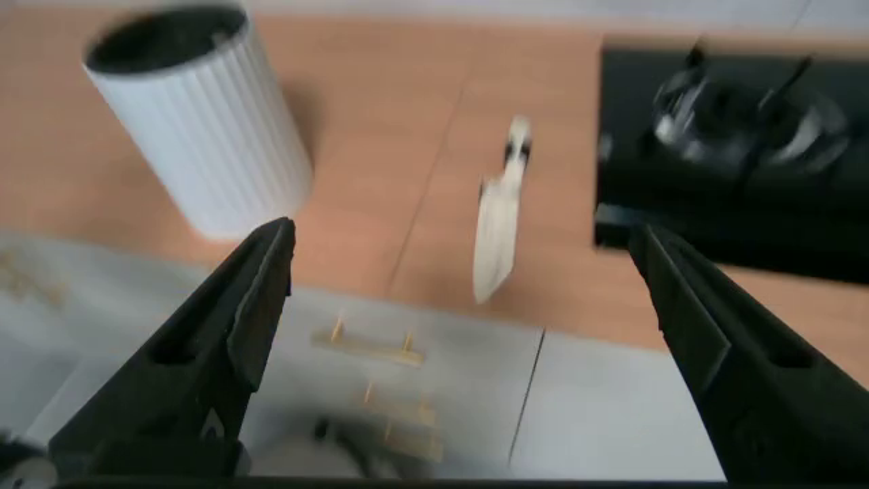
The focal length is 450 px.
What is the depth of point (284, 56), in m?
0.730
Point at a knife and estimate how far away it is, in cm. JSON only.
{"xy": [503, 188], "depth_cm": 50.6}
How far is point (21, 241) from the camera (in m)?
0.618
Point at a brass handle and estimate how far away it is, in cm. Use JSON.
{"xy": [56, 292], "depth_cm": 82.4}
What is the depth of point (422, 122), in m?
0.605
